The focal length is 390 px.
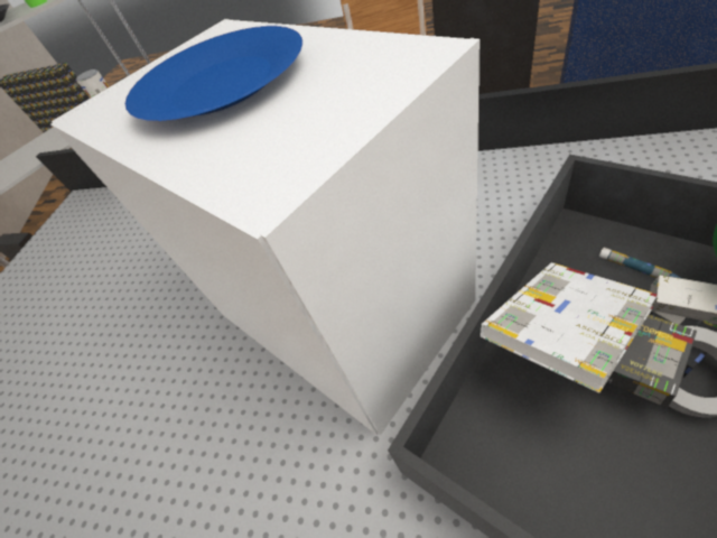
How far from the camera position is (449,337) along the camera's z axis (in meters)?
0.667

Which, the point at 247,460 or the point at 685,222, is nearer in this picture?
the point at 247,460

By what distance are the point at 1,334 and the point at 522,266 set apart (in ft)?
3.799

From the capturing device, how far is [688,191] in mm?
622

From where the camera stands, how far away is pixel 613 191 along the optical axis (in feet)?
2.284

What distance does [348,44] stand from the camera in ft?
1.411

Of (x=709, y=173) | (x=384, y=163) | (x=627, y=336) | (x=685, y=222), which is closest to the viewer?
(x=384, y=163)

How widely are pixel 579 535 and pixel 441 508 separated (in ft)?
0.531

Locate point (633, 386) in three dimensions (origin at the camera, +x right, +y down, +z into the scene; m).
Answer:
(0.344, 0.147, 0.491)

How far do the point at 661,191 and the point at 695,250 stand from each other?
0.401 ft

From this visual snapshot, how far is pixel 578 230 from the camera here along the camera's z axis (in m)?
0.744

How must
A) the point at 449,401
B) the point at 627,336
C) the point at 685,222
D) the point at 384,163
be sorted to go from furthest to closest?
the point at 685,222, the point at 449,401, the point at 627,336, the point at 384,163

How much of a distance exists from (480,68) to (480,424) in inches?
97.01

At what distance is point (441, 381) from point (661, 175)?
1.641ft

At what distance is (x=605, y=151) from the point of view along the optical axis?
0.862 meters

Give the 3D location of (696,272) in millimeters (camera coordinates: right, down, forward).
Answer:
(552, 6, 640)

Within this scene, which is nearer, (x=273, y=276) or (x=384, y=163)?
(x=273, y=276)

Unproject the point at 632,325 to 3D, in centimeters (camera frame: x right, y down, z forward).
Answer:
(32.6, 6.7, 46.6)

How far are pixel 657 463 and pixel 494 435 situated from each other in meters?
0.194

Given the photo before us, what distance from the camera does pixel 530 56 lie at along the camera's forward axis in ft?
7.728

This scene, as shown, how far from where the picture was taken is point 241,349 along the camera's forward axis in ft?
2.450

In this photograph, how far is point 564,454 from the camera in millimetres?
522

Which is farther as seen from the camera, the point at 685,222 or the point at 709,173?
the point at 709,173
